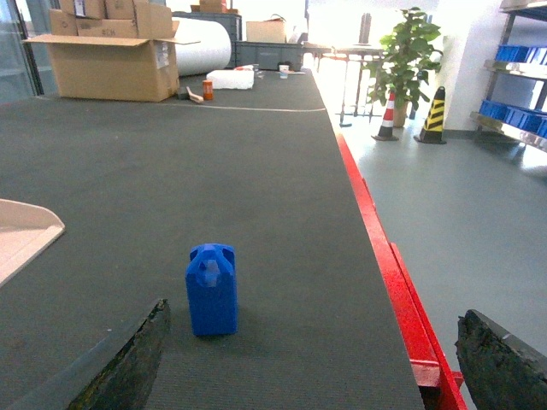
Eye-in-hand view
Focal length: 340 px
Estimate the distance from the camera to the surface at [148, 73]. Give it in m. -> 1.425
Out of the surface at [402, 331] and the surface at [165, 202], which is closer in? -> surface at [402, 331]
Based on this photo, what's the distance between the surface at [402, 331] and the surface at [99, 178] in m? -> 0.663
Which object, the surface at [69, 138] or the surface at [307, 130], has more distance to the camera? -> surface at [307, 130]
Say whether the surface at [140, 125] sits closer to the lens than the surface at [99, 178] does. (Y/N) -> N
